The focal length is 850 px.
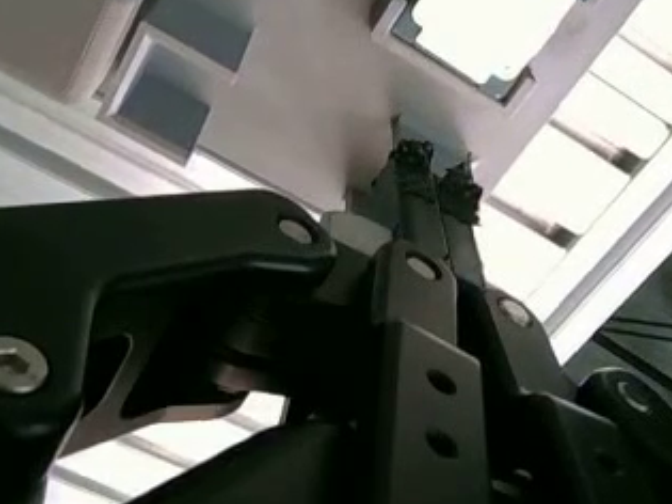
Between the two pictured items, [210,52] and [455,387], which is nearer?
[455,387]

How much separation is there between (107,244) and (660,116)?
271mm

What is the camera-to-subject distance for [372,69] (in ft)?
0.997

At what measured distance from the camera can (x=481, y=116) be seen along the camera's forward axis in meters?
0.312

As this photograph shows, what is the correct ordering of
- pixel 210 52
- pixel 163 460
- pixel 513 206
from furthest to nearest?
1. pixel 163 460
2. pixel 513 206
3. pixel 210 52

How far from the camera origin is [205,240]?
0.340 feet

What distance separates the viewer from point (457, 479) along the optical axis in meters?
0.080

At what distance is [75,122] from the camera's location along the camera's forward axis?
0.326 m

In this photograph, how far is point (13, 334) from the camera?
0.253 feet

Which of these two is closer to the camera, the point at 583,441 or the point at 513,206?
the point at 583,441

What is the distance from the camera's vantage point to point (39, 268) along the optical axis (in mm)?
87

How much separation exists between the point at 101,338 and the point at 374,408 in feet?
0.103

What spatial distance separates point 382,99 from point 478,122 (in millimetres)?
37

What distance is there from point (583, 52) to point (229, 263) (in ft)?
0.761

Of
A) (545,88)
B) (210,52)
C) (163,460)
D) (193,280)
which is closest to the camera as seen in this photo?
(193,280)

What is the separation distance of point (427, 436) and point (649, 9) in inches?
10.06

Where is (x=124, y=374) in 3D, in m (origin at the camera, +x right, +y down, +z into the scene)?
(-0.025, 0.015, 0.101)

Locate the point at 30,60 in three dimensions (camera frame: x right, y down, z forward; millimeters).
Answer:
(-57, -36, 160)

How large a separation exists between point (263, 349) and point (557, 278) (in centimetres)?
26.6

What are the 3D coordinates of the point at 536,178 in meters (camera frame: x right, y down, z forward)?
(0.079, -0.029, 0.332)

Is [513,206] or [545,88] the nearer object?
[545,88]

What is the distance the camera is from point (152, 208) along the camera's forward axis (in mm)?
105

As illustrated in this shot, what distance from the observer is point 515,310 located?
0.426 feet
